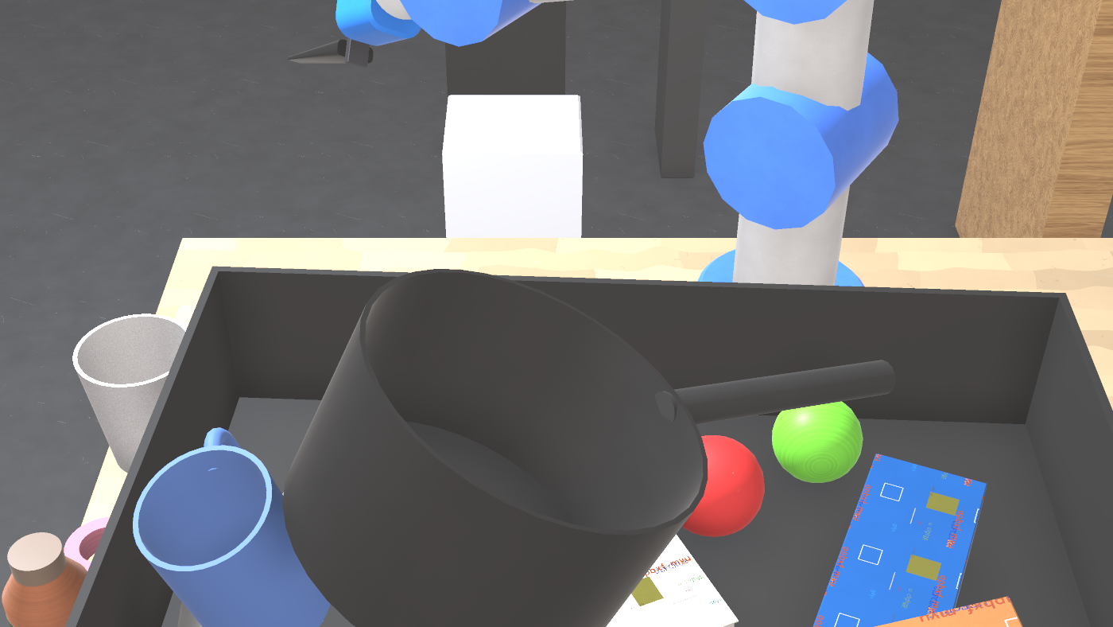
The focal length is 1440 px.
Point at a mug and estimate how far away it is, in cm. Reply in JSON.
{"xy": [213, 523], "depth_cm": 81.8}
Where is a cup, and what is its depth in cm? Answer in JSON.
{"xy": [126, 363], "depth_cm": 103.2}
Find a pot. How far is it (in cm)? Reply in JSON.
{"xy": [519, 438], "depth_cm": 87.3}
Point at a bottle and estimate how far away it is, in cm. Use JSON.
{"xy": [40, 582], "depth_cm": 81.9}
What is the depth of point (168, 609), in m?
0.92
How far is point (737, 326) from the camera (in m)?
1.03
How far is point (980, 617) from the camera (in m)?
0.74
